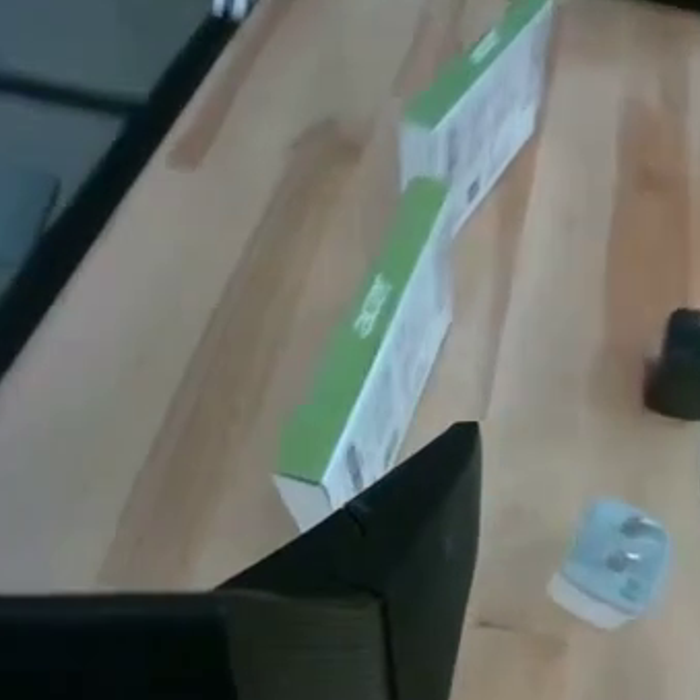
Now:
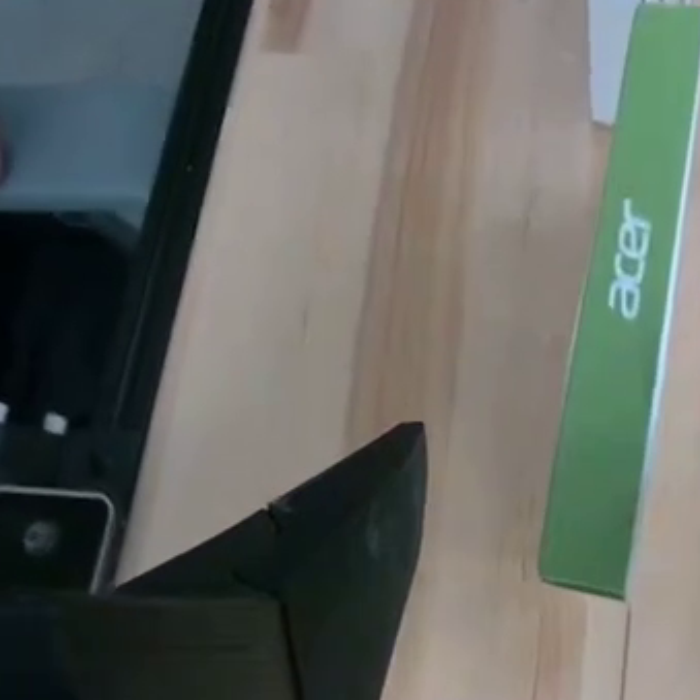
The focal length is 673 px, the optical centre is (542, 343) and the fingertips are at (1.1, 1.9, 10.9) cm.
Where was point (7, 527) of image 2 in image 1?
out of view
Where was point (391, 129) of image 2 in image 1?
[253, 232]
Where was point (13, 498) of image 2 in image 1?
out of view
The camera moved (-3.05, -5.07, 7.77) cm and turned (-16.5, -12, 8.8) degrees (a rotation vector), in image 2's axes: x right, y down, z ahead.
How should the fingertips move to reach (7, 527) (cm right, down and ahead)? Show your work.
Same point in image 1: out of view, so can't triangulate
Depth by eye ≈ 17.8 cm
Right of the camera ≈ -14.4 cm
Down from the camera ≈ 4.9 cm
Offset = (right, down, depth) - fingertips = (-14.4, 4.9, 17.8) - (1.1, 1.9, 10.9) = (-15.5, 3.0, 6.9) cm
Between the fingers? no
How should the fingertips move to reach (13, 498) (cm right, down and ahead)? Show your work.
Same point in image 1: out of view, so can't triangulate
Depth by eye ≈ 18.3 cm
Right of the camera ≈ -14.6 cm
Down from the camera ≈ 4.3 cm
Offset = (right, down, depth) - fingertips = (-14.6, 4.3, 18.3) - (1.1, 1.9, 10.9) = (-15.7, 2.4, 7.4) cm
Between the fingers? no
